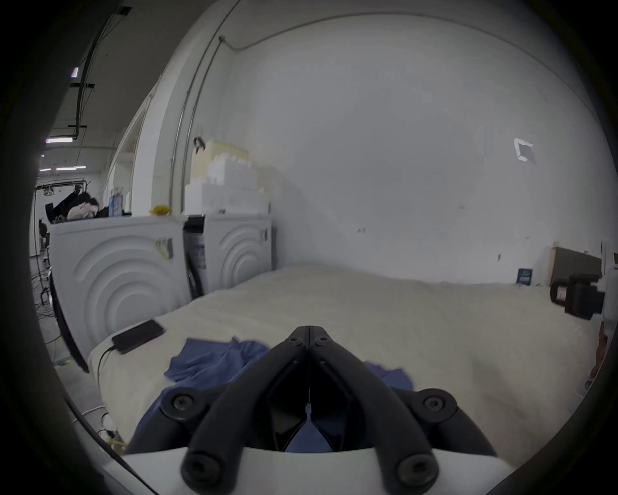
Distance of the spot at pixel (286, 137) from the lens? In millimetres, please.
~1236 mm

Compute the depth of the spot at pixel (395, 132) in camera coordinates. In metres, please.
~0.94 m

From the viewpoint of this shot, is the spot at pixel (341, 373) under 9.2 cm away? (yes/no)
yes

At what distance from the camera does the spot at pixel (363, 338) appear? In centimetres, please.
~44 cm

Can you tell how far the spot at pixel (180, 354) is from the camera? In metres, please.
~0.32 m

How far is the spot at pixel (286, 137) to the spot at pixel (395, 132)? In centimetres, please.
~79 cm

